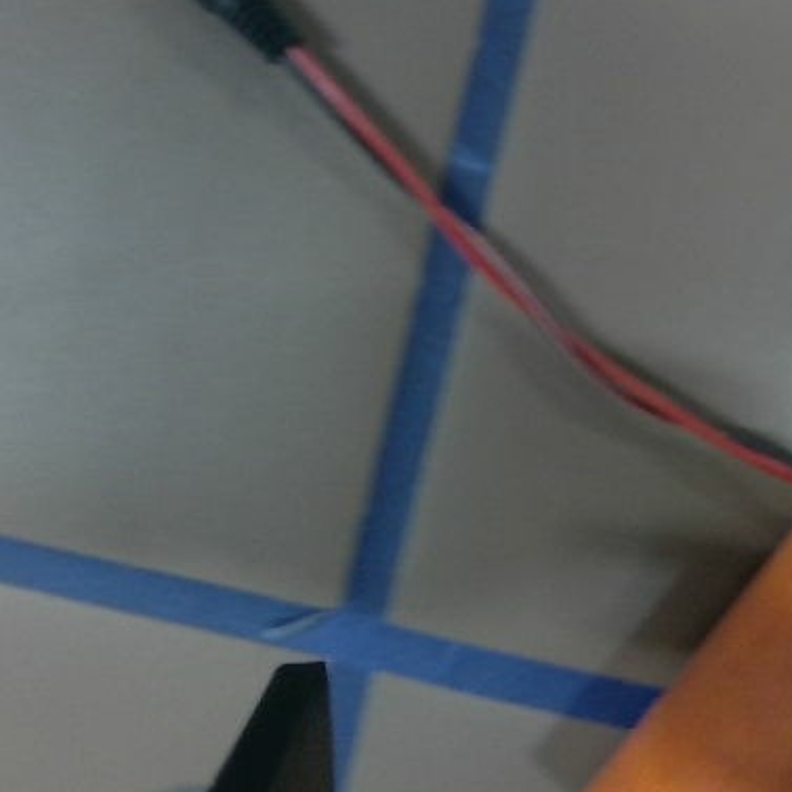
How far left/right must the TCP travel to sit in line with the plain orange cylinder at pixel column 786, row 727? It's 28 mm to the right.
